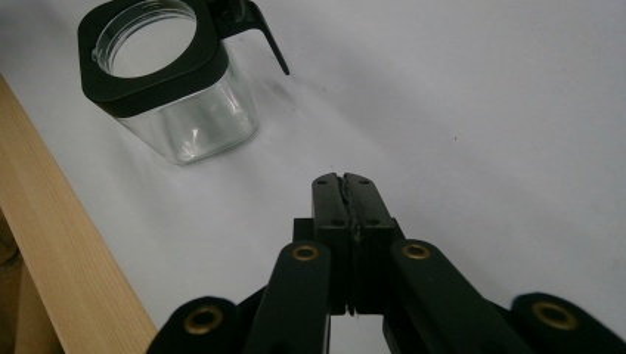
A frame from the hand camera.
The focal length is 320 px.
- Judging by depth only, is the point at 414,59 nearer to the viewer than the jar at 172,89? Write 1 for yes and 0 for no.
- 0
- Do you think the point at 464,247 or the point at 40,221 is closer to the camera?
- The point at 464,247
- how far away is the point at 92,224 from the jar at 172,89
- 0.135 m
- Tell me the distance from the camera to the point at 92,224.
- 0.227 m
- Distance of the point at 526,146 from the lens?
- 0.210 m
